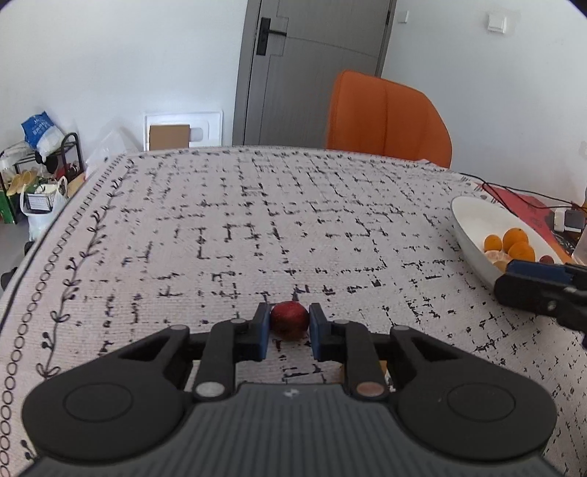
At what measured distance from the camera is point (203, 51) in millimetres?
1153

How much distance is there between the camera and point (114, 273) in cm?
17.4

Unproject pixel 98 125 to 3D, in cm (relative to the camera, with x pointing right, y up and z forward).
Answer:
(-114.6, 71.1, 121.0)

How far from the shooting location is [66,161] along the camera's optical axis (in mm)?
1176

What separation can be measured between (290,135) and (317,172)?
4.469 feet

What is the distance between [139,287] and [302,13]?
164.0 centimetres

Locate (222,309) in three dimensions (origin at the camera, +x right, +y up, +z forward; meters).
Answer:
(-0.044, -0.041, 0.169)

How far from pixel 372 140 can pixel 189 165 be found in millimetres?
557

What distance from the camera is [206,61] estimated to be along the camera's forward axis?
3.915 ft

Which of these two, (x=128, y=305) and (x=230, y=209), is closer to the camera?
(x=128, y=305)

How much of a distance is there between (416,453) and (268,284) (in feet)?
0.523

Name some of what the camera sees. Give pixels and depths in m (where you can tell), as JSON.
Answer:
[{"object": "plate", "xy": [466, 220], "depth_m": 0.293}, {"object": "patterned tablecloth", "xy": [257, 220], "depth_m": 0.252}, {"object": "small dark-red fruit", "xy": [290, 316], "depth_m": 0.142}, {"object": "orange chair", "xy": [385, 121], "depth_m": 0.728}, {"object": "red mat", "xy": [525, 206]}]

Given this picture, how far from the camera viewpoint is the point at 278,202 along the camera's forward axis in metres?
0.284

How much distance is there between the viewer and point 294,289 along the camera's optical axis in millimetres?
192

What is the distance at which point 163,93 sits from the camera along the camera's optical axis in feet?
4.076

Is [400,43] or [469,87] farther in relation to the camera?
[400,43]

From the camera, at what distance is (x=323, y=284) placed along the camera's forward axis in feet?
0.662

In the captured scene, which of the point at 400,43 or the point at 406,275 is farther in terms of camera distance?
the point at 400,43
